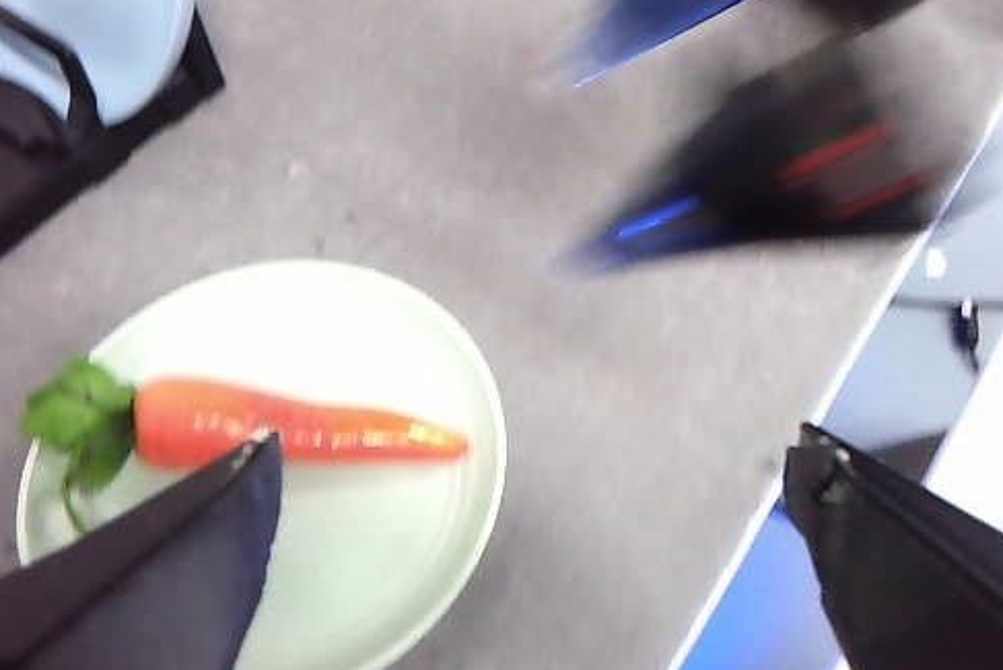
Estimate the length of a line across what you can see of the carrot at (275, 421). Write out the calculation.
Real span ~ 12.0 cm
Edge pixels: (134, 421), (427, 421)
Span in the image = 427 - 134 = 293 px
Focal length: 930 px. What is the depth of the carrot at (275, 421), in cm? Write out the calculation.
Depth = focal length * real span / span in the image = 930 * 12.0 / 293 = 38.1 cm
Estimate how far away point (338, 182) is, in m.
0.508
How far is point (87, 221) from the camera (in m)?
0.492
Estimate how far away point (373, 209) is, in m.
0.498
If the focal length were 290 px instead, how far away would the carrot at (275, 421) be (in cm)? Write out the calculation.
Depth = focal length * real span / span in the image = 290 * 12.0 / 293 = 11.9 cm
